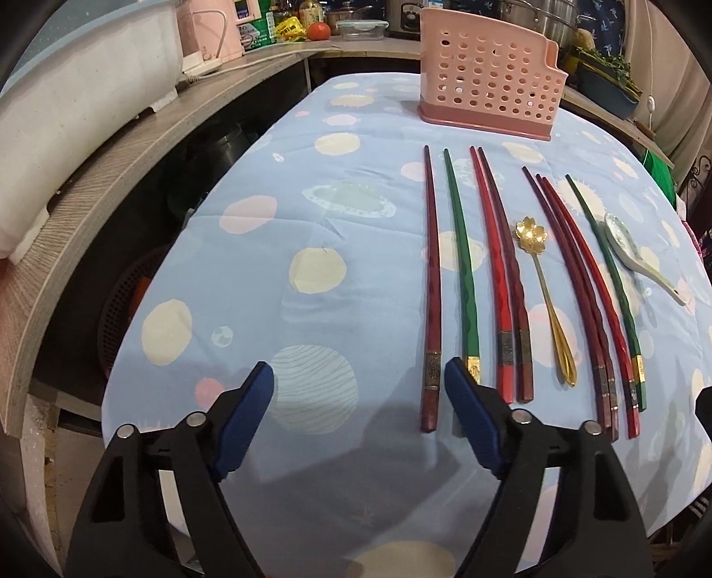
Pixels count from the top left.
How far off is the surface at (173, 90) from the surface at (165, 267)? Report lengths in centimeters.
30.7 cm.

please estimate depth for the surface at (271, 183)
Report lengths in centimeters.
21.3 cm.

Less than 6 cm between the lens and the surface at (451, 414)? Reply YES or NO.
NO.

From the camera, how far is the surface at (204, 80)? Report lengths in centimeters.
29.4 cm.

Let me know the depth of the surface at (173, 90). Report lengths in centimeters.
25.0 cm.

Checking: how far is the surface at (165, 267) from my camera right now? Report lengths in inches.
6.8 in.

